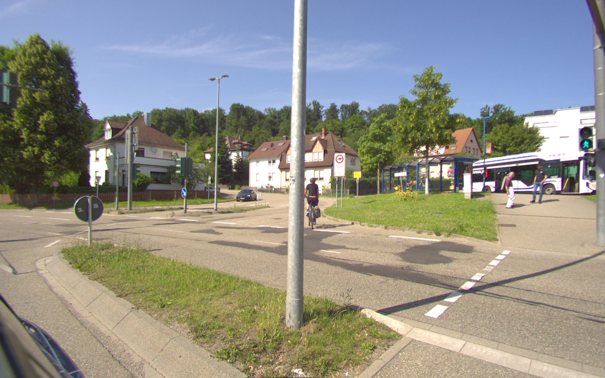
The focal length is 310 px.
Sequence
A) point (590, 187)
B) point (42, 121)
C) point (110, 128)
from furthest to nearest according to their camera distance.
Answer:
point (110, 128) → point (42, 121) → point (590, 187)

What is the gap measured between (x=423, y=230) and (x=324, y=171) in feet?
143

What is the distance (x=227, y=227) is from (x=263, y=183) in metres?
49.7

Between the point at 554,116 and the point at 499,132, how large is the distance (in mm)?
13731

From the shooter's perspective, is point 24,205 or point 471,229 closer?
point 471,229

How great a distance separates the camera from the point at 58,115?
3173 centimetres

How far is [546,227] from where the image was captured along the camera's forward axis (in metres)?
9.39

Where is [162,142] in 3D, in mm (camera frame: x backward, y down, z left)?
(-46263, -6471, 19982)

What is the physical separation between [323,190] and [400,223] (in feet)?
131

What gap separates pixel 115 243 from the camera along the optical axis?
812 cm

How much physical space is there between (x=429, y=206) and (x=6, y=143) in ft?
121

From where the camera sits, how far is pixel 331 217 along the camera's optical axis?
15.6 meters

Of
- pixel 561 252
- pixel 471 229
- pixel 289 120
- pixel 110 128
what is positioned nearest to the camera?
pixel 289 120

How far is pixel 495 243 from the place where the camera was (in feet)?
26.3

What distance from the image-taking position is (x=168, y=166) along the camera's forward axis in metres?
41.0

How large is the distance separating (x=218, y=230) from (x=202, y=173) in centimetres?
3098

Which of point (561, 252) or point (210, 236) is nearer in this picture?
point (561, 252)

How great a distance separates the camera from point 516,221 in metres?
10.6

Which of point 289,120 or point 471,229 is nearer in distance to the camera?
point 289,120

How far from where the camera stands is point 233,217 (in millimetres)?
17124

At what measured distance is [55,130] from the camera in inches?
1302

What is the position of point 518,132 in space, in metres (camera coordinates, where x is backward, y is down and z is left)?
(-38.07, -6.48, -26.74)

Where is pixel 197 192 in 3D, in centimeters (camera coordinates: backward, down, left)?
(-3955, 56, 1260)
